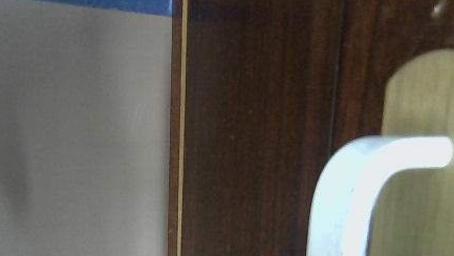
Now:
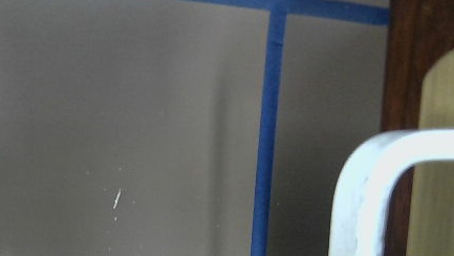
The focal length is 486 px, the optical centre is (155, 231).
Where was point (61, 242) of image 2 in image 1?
out of view
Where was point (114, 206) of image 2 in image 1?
out of view
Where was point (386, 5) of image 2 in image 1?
out of view
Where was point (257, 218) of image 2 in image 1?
out of view
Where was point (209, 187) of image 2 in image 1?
out of view
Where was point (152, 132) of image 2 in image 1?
out of view
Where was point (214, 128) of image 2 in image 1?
out of view
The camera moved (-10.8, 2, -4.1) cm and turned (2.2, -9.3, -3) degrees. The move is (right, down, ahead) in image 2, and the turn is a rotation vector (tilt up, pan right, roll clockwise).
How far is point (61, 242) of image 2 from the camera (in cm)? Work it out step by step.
In image 1: out of view, so can't triangulate
Depth ≈ 24.9 cm
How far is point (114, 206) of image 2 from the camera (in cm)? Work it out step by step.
In image 1: out of view, so can't triangulate
Depth ≈ 25.3 cm
